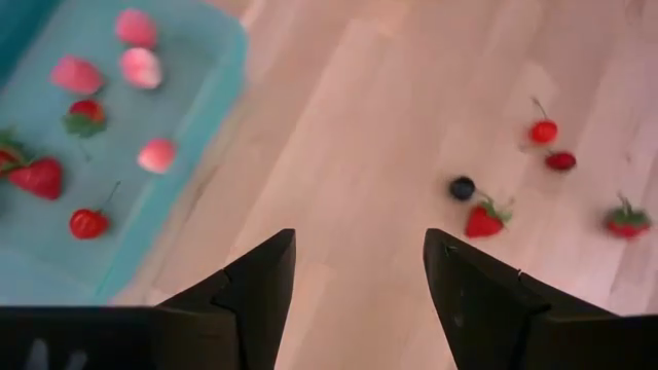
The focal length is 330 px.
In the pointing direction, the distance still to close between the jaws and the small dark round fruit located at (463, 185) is 21.0 cm.
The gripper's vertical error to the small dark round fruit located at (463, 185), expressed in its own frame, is 5.2 cm down.
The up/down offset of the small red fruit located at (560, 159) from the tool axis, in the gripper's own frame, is 3.3 cm down.
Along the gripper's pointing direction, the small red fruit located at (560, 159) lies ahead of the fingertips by 23.8 cm.
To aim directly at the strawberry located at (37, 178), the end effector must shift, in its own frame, down.
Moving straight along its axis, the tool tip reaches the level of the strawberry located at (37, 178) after 16.0 cm.
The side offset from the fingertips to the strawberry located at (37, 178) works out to 25.2 cm left.
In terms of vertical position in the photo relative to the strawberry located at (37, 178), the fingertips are further down.
